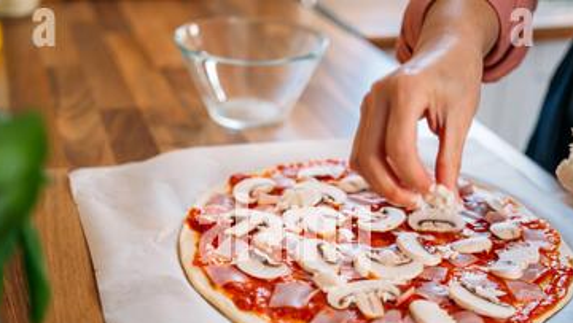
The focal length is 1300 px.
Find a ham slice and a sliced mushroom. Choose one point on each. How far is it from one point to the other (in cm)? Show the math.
Ham slice: at (330, 320), depth ~ 90.9 cm
Sliced mushroom: at (363, 296), depth ~ 92.9 cm
Difference in the image plane ~ 2.9 cm
Depth difference = 92.9 - 90.9 = 2.0 cm
Distance = sqrt(difference in the image plane**2 + depth difference**2) = sqrt(2.9**2 + 2.0**2) = 3.5 cm
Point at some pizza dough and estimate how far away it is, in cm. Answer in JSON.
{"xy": [373, 264], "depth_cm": 97.5}
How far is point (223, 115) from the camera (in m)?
1.228
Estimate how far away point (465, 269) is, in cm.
98.1
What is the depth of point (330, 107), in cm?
126.4
